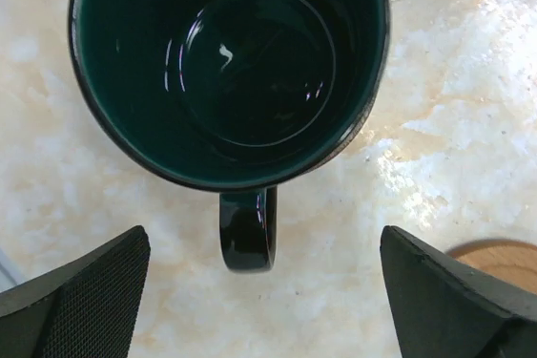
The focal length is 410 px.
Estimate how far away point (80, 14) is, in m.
0.11
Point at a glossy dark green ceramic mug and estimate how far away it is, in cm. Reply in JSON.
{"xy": [228, 46], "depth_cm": 19.1}
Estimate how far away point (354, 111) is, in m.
0.11
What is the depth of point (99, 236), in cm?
22.5
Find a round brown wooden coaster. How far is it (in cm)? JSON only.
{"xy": [514, 261], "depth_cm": 19.8}
